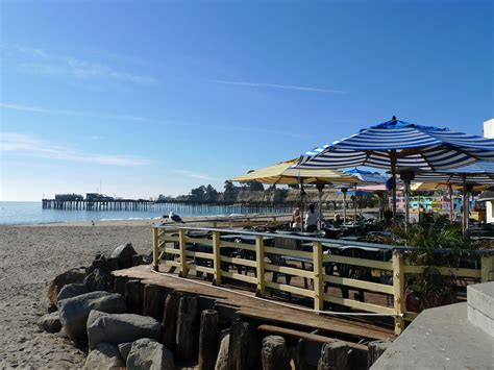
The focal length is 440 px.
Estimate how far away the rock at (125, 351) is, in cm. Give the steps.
Opposite edges: (129, 342), (124, 361)
Actual span ≈ 28.6 cm
Span in pixels = √((129 - 124)² + (361 - 342)²) = 20 px
Distance = focal length · actual span / span in pixels = 440 · 28.6 / 20 = 629.2 cm
